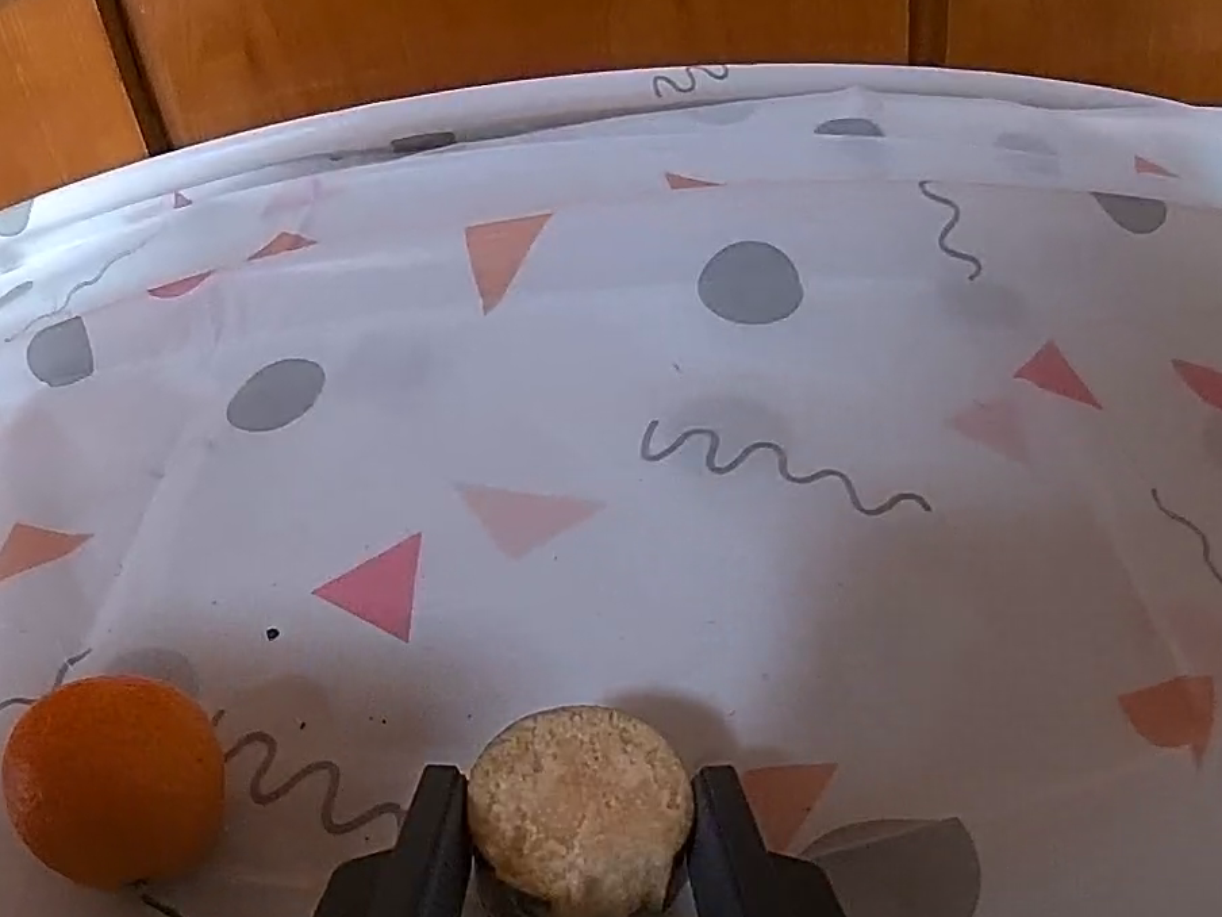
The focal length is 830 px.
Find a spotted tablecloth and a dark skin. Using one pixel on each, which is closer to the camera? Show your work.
Spotted tablecloth: pixel (865, 490), depth: about 17.9 cm
Dark skin: pixel (577, 821), depth: about 10.9 cm
Comparison: 10.9 < 17.9
Closer: dark skin
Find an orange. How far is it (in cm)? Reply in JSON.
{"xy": [115, 797], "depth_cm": 11.6}
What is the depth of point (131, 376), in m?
0.246
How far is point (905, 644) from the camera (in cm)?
15.0
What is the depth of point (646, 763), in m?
0.116
